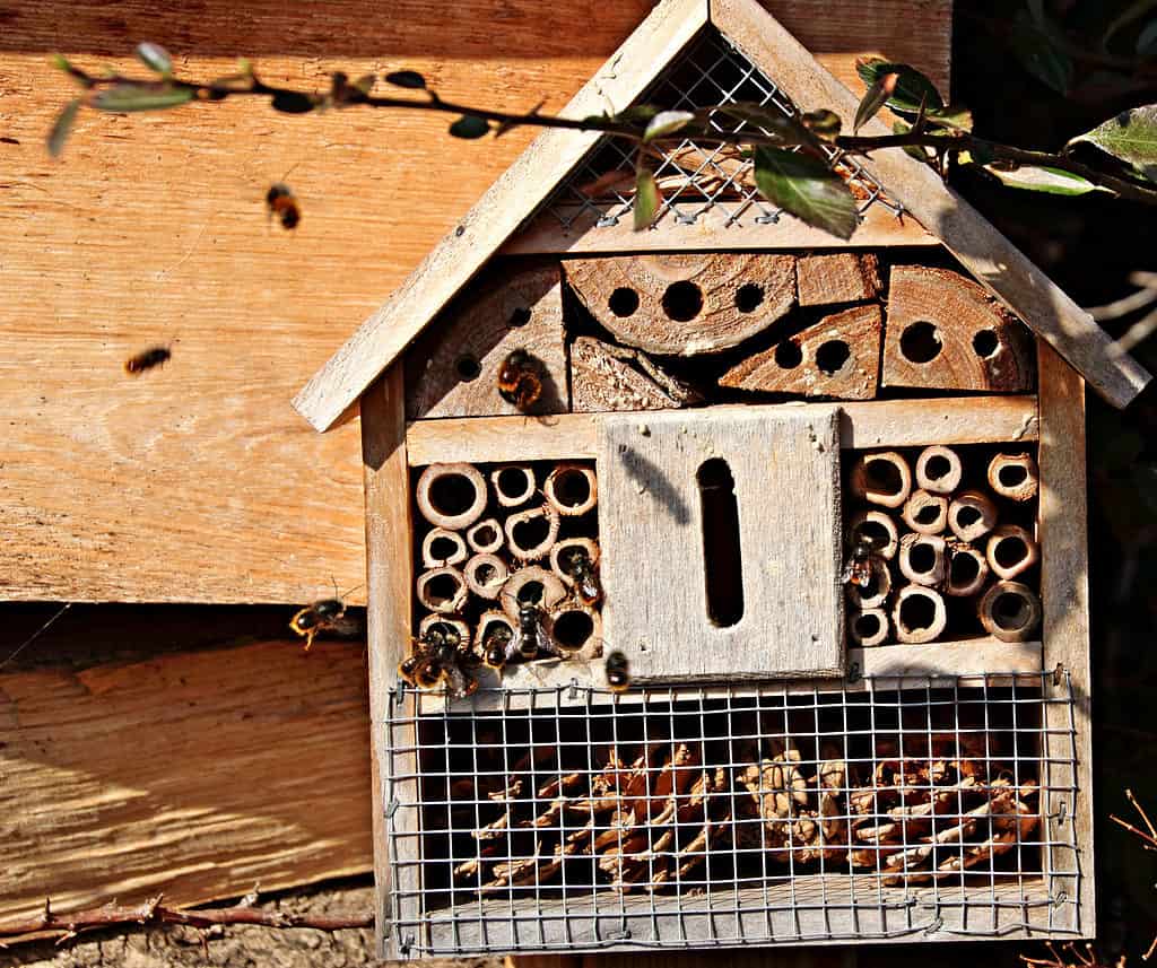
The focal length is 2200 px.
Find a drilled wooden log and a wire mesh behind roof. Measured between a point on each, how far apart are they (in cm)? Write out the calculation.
Drilled wooden log: pixel (684, 297), depth ≈ 56.3 cm
Wire mesh behind roof: pixel (693, 159), depth ≈ 55.0 cm
Difference across the image ≈ 3.3 cm
Depth difference = 56.3 − 55.0 = 1.3 cm
Distance = √(difference across the image² + depth difference²) = √(3.3² + 1.3²) = 3.5 cm
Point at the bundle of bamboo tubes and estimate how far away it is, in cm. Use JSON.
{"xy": [942, 544], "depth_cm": 55.2}
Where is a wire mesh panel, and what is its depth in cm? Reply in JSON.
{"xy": [733, 818], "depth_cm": 56.2}
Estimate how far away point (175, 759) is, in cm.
63.5
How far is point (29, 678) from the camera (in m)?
0.626
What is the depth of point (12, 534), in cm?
61.6
